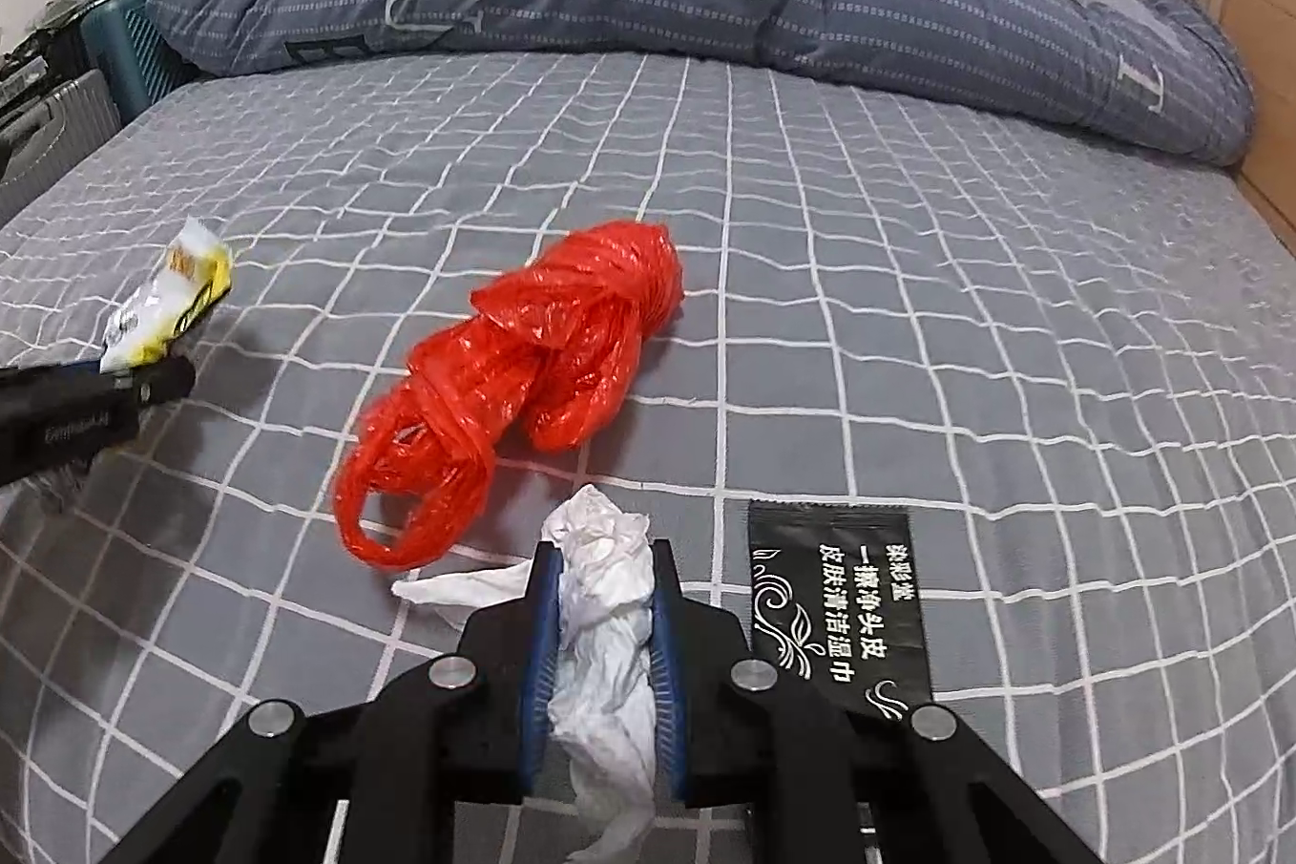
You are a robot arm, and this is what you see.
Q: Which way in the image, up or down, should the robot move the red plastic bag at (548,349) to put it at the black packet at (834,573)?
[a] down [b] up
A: a
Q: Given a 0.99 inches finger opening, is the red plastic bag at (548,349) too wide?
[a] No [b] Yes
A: b
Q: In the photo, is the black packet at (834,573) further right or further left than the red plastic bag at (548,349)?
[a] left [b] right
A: b
